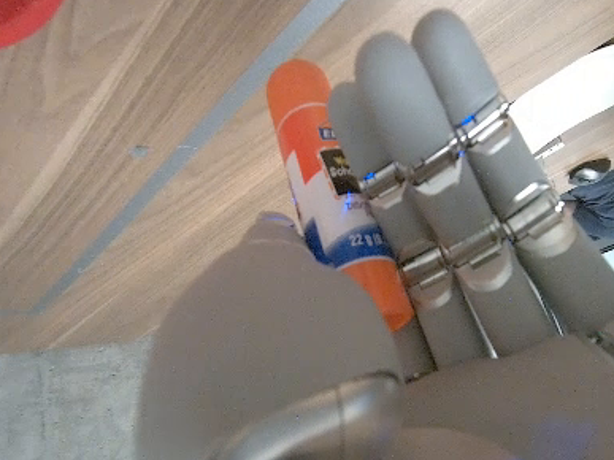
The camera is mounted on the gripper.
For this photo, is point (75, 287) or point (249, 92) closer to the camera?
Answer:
point (249, 92)
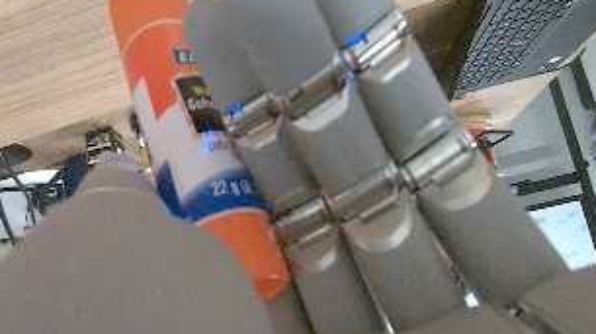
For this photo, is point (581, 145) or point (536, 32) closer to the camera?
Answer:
point (536, 32)
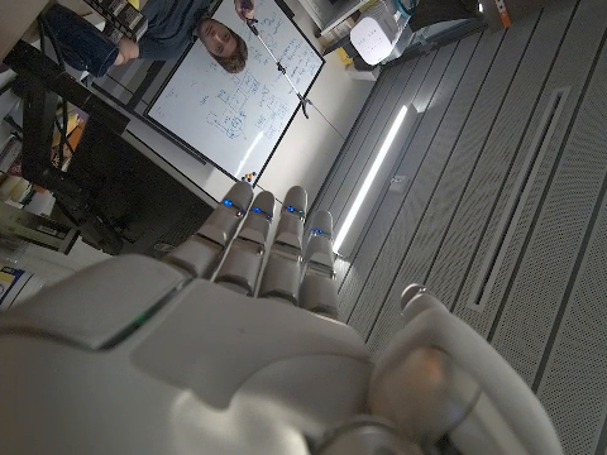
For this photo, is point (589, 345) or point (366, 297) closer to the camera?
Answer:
point (589, 345)
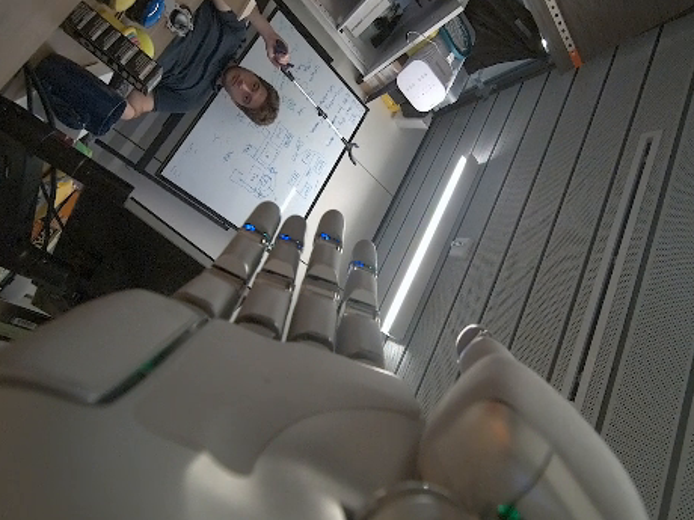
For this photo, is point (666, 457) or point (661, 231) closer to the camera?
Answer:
point (666, 457)
